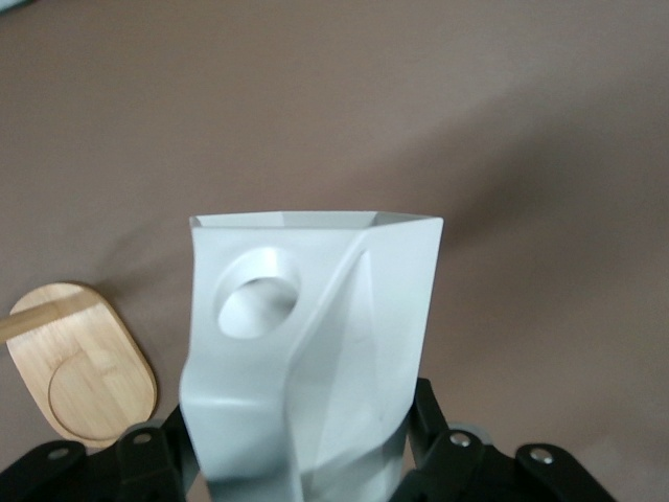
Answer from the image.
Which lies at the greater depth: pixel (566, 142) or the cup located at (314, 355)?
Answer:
Farther: pixel (566, 142)
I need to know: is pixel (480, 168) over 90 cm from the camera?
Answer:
no
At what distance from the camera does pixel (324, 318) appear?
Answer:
Approximately 9.6 cm.
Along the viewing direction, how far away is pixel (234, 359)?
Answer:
I'd estimate 8.9 cm.
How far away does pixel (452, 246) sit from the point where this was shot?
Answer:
It's about 54.3 cm away.
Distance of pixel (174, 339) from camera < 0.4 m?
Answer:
no
